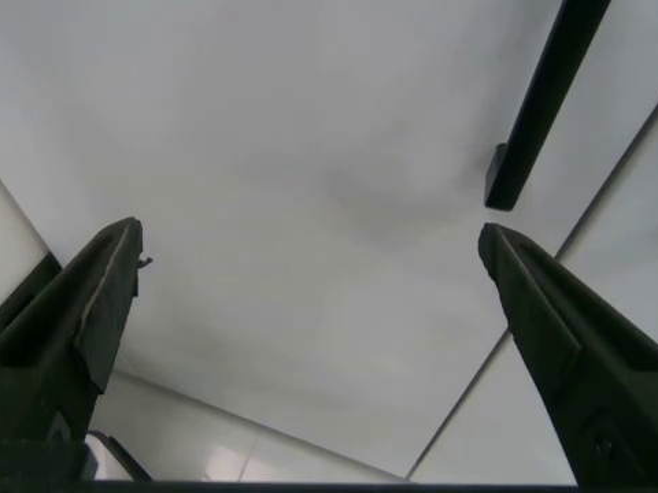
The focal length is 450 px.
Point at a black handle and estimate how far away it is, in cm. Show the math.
Pixel: (539, 104)
Edge pixels: (527, 94), (558, 108)
Size in the image = sqrt((558 - 527)**2 + (108 - 94)**2) = 34 px
Actual size ~ 1.1 cm
Distance = focal length * actual size / size in the image = 450 * 1.1 / 34 = 14.6 cm
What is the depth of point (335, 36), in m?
0.174
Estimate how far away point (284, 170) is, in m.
0.236
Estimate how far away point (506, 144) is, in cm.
15.9
